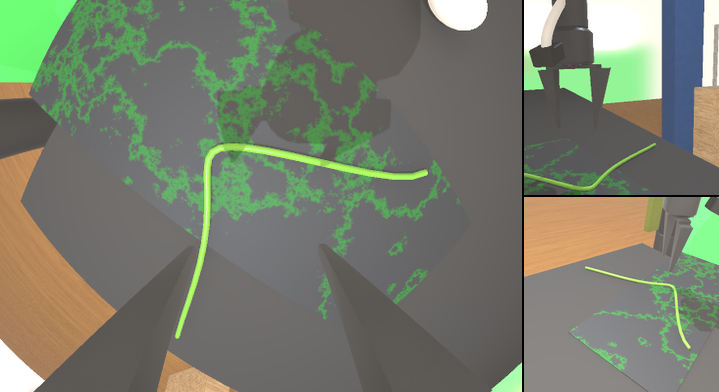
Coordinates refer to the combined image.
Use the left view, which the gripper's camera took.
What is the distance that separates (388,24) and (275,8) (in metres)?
0.10

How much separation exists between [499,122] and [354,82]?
208 mm

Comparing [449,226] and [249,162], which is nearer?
[249,162]

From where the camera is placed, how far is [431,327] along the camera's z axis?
0.902 feet

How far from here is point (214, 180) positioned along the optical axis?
0.20 metres

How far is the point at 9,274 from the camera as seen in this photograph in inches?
43.97

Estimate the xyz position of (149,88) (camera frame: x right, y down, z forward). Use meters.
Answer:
(-0.092, -0.090, 0.174)

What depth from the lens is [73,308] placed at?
45.84 inches

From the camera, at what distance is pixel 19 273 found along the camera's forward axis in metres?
1.10

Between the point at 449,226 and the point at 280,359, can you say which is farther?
the point at 280,359

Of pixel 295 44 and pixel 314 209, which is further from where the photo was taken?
pixel 314 209

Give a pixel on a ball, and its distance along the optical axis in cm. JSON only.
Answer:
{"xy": [448, 9], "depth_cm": 11.7}

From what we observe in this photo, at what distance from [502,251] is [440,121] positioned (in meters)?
0.26

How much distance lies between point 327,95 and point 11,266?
2.25 m

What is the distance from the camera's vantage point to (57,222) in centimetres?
21.4

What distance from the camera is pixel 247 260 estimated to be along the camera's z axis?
224 mm

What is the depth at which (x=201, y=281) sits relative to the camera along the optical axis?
23.5cm

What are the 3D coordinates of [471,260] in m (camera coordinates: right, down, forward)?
(0.290, 0.085, 0.237)
